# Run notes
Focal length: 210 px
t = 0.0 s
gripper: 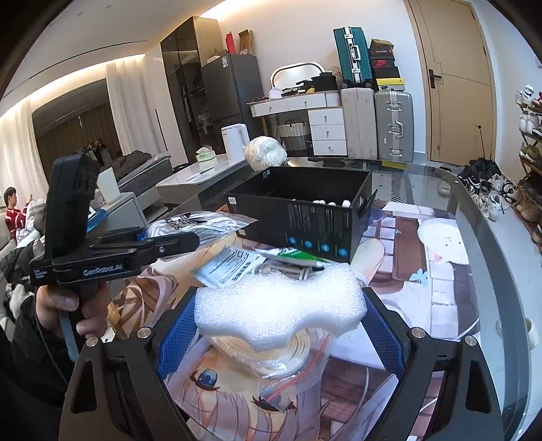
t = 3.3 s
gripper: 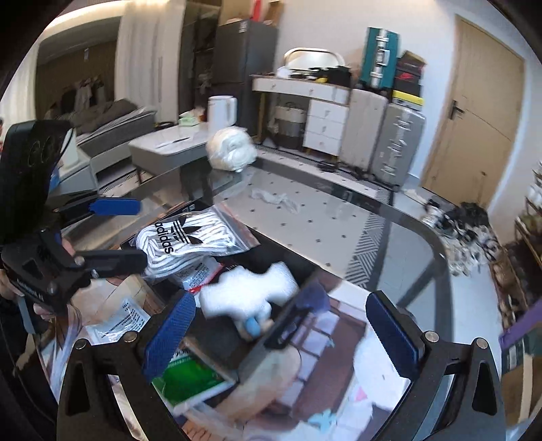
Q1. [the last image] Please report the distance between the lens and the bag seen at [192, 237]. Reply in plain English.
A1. The range from the camera to the bag seen at [192, 237] is 0.174 m.

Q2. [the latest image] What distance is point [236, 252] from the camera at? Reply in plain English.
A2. Point [236, 252] lies at roughly 0.189 m from the camera.

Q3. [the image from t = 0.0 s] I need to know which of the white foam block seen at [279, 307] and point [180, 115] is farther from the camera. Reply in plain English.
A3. When the white foam block seen at [279, 307] and point [180, 115] are compared by camera distance, the farther is point [180, 115].

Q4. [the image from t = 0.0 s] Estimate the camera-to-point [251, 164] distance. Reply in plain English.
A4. Measured from the camera, point [251, 164] is 0.600 m away.

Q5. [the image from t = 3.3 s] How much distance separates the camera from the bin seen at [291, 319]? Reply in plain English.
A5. The z-distance from the camera to the bin seen at [291, 319] is 0.155 m.

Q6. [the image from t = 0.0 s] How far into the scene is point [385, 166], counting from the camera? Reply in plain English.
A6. The estimated depth of point [385, 166] from the camera is 0.517 m.

